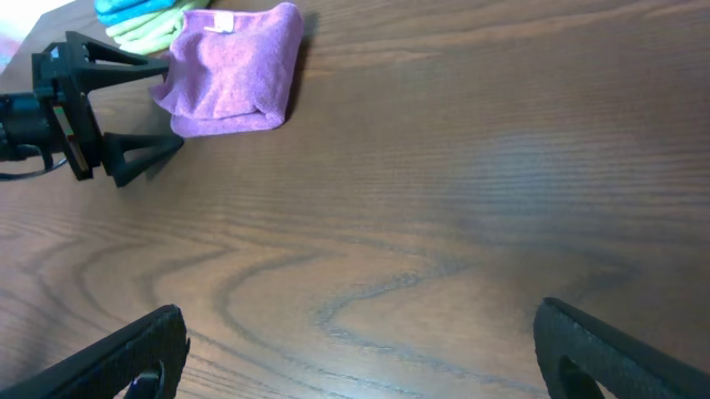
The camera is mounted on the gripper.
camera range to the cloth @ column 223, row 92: 34 centimetres
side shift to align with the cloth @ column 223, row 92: 12 centimetres to the left
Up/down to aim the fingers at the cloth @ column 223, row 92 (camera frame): up
